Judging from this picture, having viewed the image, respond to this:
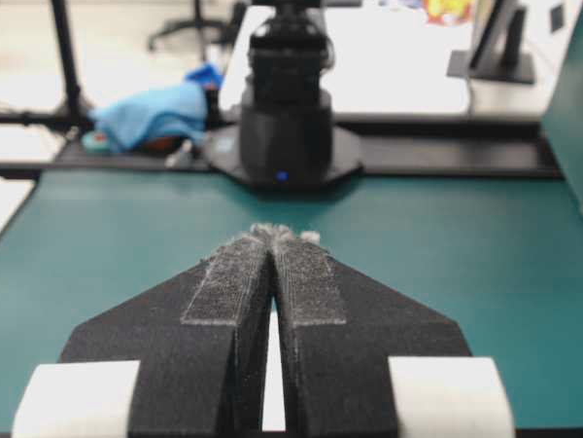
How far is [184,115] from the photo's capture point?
87.7cm

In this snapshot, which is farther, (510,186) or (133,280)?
(510,186)

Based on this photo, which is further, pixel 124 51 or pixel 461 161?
pixel 124 51

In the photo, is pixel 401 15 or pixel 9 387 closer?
pixel 9 387

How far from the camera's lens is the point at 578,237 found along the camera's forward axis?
70.9cm

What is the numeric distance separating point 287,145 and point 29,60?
3273 mm

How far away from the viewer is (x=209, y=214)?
0.734 meters

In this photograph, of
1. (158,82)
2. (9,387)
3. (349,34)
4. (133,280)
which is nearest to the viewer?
(9,387)

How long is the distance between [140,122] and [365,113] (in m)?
0.340

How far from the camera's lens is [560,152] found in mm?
829

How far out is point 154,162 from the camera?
838 mm

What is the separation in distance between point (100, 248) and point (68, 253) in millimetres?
33

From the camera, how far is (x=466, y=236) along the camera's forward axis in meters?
0.707

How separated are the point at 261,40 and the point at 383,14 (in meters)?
0.957

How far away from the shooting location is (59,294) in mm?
602

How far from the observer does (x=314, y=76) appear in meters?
0.713

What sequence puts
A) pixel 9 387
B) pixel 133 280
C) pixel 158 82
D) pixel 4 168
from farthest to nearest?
pixel 158 82
pixel 4 168
pixel 133 280
pixel 9 387

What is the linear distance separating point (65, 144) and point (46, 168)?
8.1cm

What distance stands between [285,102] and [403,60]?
58.3 cm

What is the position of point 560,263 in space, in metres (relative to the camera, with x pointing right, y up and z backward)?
(0.283, -0.047, -0.667)

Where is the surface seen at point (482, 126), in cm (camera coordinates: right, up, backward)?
(28.6, 13.9, -95.0)

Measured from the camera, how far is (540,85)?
1.124 metres

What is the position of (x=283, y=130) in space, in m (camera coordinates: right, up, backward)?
(-0.010, 0.102, -0.737)
